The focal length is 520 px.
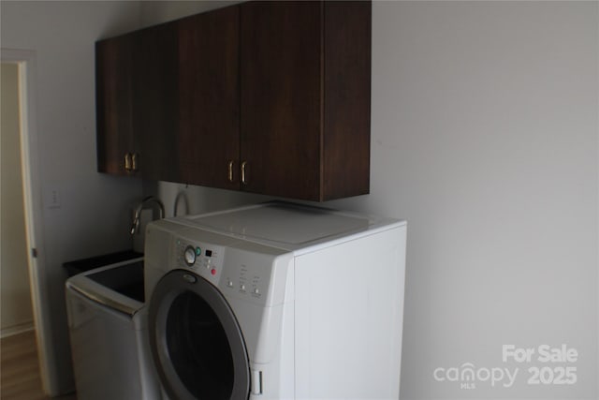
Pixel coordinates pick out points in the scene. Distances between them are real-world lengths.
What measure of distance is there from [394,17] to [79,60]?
188cm

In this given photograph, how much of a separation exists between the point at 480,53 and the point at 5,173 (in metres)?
3.44

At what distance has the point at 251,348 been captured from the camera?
4.71 ft

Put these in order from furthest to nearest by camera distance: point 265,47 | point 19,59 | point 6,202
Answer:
point 6,202
point 19,59
point 265,47

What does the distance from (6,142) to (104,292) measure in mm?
2219

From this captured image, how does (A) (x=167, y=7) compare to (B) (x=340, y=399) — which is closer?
(B) (x=340, y=399)

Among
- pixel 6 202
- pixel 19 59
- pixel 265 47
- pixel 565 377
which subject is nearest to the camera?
pixel 565 377

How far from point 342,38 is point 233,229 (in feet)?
2.51

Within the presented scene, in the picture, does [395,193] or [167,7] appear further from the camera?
[167,7]

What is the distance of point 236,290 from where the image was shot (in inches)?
57.7

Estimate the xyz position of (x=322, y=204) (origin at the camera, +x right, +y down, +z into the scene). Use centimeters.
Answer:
(10, 2, 223)

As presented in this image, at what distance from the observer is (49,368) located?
9.71 feet

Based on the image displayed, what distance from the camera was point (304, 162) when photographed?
6.00 ft

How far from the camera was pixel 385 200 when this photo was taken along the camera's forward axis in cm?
200

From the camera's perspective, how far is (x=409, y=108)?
189 cm

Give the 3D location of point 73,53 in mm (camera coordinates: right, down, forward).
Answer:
(-1256, -811, 2869)

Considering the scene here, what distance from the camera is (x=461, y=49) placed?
1.73 meters

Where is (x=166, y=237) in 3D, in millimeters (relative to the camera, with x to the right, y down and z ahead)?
(-442, 124, 1713)

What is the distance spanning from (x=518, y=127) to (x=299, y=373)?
3.33ft

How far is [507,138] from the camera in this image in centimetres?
166

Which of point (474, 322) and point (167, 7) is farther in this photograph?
point (167, 7)

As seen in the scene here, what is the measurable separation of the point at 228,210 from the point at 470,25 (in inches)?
43.5

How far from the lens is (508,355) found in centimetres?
173
